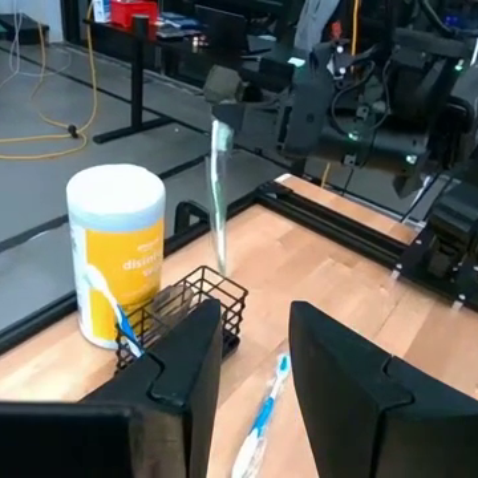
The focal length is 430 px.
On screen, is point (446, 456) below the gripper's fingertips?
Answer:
Yes.
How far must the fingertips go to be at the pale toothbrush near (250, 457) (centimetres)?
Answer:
The pale toothbrush near (250, 457) sits 40.5 cm from the gripper's fingertips.
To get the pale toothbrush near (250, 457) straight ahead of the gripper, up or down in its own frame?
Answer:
In the tool frame, pointing straight at the pale toothbrush near (250, 457) requires the gripper to move down.
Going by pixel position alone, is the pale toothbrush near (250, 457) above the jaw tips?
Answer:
No.
